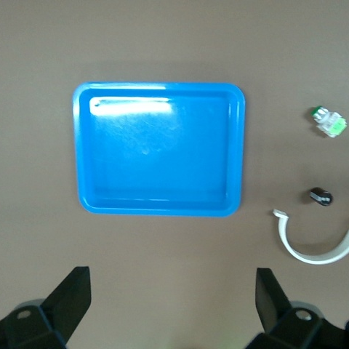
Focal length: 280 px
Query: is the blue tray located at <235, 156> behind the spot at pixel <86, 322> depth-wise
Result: No
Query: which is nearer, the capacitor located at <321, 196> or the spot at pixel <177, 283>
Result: The capacitor located at <321, 196>
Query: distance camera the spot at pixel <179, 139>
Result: 58.0 centimetres
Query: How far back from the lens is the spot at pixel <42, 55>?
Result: 57.3 centimetres
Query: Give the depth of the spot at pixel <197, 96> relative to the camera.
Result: 55.9 centimetres
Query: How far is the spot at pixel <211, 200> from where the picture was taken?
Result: 59.9 centimetres
